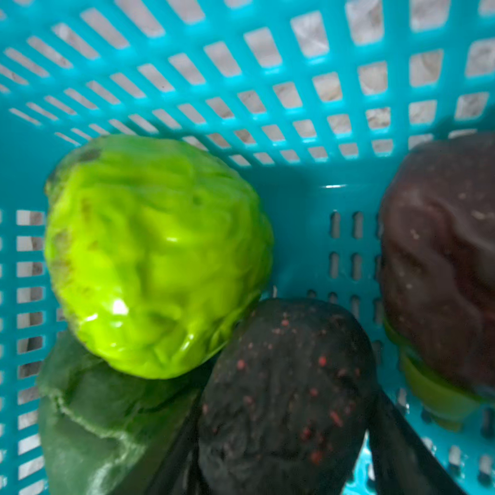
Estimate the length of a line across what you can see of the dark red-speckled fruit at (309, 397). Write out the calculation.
True size ≈ 4.6 cm
Edges: (202, 397), (375, 397)
Apparent size = 375 - 202 = 173 px
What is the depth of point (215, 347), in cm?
8.6
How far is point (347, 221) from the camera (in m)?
0.110
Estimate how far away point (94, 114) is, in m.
0.090
